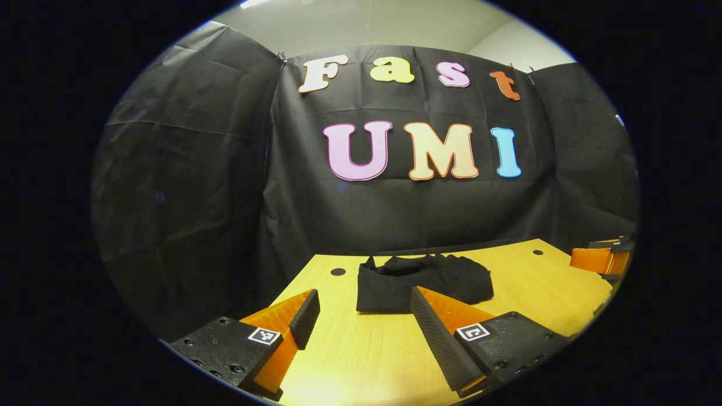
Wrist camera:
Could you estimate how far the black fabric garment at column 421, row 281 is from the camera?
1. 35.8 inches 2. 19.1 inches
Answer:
2
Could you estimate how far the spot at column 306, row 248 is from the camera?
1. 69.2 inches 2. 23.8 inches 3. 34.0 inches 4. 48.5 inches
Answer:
3
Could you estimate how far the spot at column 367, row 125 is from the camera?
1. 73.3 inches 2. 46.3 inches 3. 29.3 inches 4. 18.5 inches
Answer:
3
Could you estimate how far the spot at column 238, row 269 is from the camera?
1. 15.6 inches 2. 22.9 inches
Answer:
2
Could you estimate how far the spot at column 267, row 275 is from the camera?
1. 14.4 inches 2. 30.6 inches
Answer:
2
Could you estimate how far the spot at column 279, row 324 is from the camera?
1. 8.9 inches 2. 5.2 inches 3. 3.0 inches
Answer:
3
